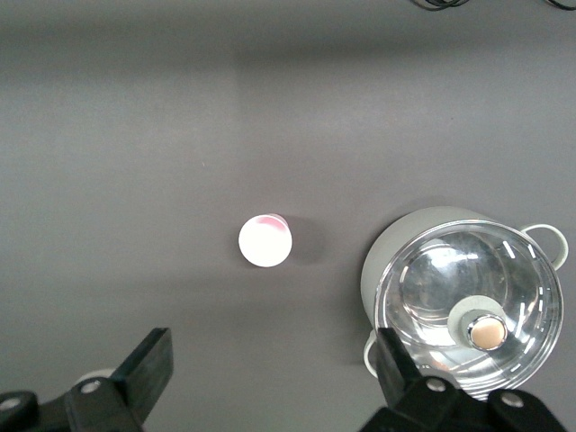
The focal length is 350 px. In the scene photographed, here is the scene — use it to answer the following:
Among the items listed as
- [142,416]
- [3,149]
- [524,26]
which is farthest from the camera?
[3,149]

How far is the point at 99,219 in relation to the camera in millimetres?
605

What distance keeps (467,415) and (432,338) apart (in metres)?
0.478

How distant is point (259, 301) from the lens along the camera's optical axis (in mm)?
609

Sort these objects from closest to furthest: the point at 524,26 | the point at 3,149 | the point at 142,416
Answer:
1. the point at 142,416
2. the point at 524,26
3. the point at 3,149

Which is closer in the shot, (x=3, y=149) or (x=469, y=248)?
(x=469, y=248)

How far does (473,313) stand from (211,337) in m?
0.427

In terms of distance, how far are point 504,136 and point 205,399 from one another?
0.687 meters

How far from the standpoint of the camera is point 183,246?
603 mm

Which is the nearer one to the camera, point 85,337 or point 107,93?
point 107,93

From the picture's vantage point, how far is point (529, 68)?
1.755 ft

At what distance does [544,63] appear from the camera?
533 millimetres

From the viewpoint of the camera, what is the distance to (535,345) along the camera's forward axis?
474 millimetres

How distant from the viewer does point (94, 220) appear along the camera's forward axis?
0.606 meters

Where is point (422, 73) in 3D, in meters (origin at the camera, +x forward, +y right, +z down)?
(0.545, 0.208, -0.227)

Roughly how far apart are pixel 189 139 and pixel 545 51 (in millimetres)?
576

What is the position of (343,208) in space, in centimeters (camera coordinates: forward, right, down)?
(57.9, 8.8, -1.5)

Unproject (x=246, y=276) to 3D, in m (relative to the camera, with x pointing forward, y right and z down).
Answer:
(0.604, -0.077, 0.103)

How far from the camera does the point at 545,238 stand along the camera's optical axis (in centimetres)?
56.2

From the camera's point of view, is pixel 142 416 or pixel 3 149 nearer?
pixel 142 416

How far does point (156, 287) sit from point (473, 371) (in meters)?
0.520

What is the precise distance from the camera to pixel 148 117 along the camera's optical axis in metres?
0.577
